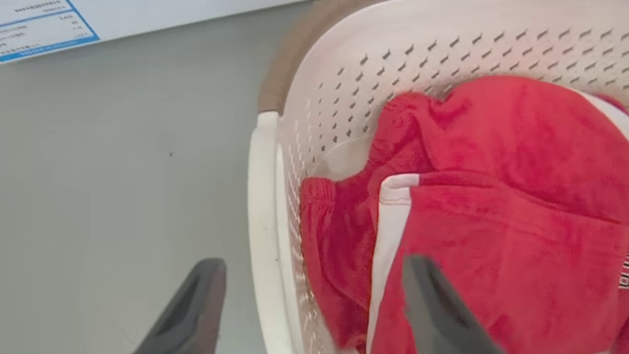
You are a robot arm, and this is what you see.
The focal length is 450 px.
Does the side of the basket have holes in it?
Yes, the side of the basket has holes in it.
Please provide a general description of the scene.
A light-coloured perforated basket containing red fabric with white trim rests on a plain grey surface. Part of a white object with a blue-bordered label is visible at the upper left. Two dark, blurred gripper fingers extend into view from the bottom edge.
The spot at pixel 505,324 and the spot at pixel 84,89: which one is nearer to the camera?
The spot at pixel 505,324
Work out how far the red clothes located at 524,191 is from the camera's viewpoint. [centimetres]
26.0 cm
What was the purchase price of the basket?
The photo cannot show that.
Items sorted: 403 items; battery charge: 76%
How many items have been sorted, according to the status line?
403 items.
